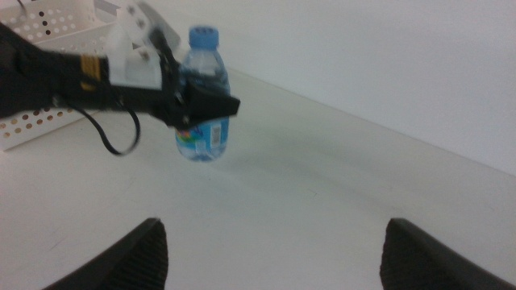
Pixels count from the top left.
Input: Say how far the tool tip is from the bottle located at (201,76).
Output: Roughly 29cm.
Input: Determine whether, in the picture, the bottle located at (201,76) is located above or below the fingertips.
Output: Above.
